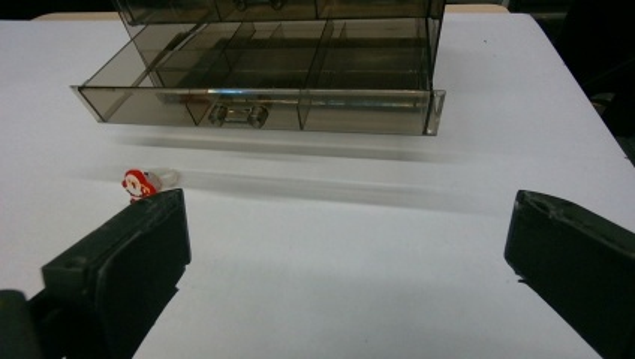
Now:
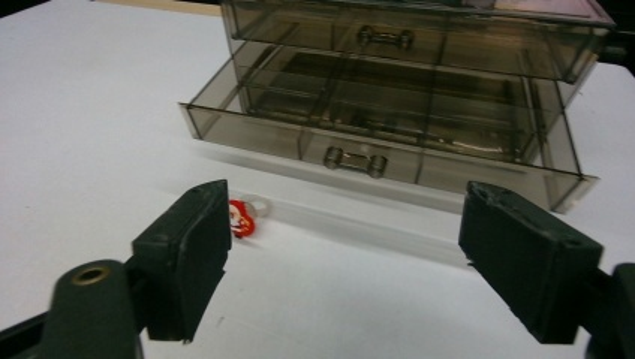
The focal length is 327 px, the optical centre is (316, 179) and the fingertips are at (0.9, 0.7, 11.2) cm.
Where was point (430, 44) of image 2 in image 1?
[304, 0]
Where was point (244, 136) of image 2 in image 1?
[145, 113]
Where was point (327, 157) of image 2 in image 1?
[210, 115]
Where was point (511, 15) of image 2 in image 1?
out of view
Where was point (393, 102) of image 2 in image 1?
[285, 62]
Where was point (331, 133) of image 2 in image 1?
[211, 91]
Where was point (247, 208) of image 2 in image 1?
[148, 176]
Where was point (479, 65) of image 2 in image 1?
[359, 13]
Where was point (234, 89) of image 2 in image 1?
[142, 73]
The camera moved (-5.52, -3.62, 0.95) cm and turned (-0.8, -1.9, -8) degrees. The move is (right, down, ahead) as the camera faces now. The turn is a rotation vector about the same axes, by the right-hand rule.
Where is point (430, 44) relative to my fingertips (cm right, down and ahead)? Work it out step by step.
Match in image 1: (304, 0)
Lens distortion: small
Corrected for the turn = (304, 0) rotated by (0.8, 1.9, 8) degrees = (340, -5)
Shift in x = 340 - 430 = -90 px
Pixels from centre = 340 - 316 = 24 px
Depth = (focal length · move right - pixels from centre · move ahead) / shift = (327 · (-5.52) - 24 · 0.95) / (-90) = (-1805.04 - 22.8) / (-90) = -1827.84 / (-90) = 20.3 cm
Right of the camera = (x - centre x) · depth / focal length = (430 - 316) · 20.3 / 327 = 7.1 cm
Down from the camera = (y - centre y) · depth / focal length = (44 - 179) · 20.3 / 327 = -8.4 cm
From the fingertips = (right, down, depth) - fingertips = (7.1, -8.4, 20.3) - (0.9, 0.7, 11.2) = (6.2, -9.1, 9.1) cm
Between the fingers? no
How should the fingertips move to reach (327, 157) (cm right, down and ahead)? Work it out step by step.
Match in image 1: (210, 115)
Lens distortion: small
Corrected for the turn = (210, 115) rotated by (0.8, 1.9, 8) degrees = (232, 98)
Shift in x = 232 - 327 = -95 px
Pixels from centre = 232 - 316 = -84 px
Depth = (focal length · move right - pixels from centre · move ahead) / shift = (327 · (-5.52) - (-84) · 0.95) / (-95) = (-1805.04 - (-79.8)) / (-95) = -1725.24 / (-95) = 18.2 cm
Right of the camera = (x - centre x) · depth / focal length = (327 - 316) · 18.2 / 327 = 0.6 cm
Down from the camera = (y - centre y) · depth / focal length = (157 - 179) · 18.2 / 327 = -1.2 cm
From the fingertips = (right, down, depth) - fingertips = (0.6, -1.2, 18.2) - (0.9, 0.7, 11.2) = (-0.3, -1.9, 7.0) cm
Between the fingers? no
